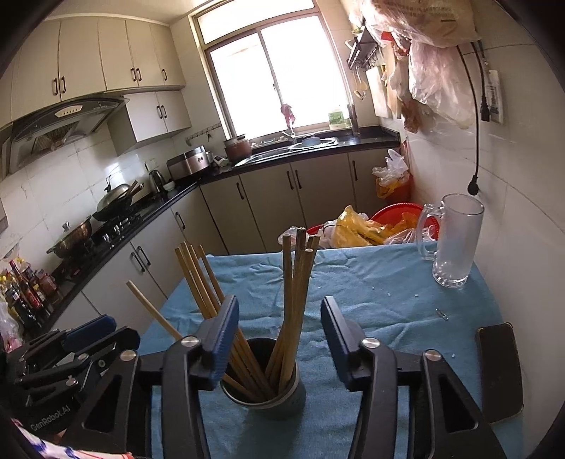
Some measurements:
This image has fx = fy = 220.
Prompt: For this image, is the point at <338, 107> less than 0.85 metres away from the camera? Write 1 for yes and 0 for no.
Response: 0

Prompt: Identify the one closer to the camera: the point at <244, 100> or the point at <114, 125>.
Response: The point at <114, 125>.

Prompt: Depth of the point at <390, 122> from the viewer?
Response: 1.12 metres.

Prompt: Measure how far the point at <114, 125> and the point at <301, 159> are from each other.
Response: 1.47 metres.

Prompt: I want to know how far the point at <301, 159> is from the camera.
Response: 1.27 metres.

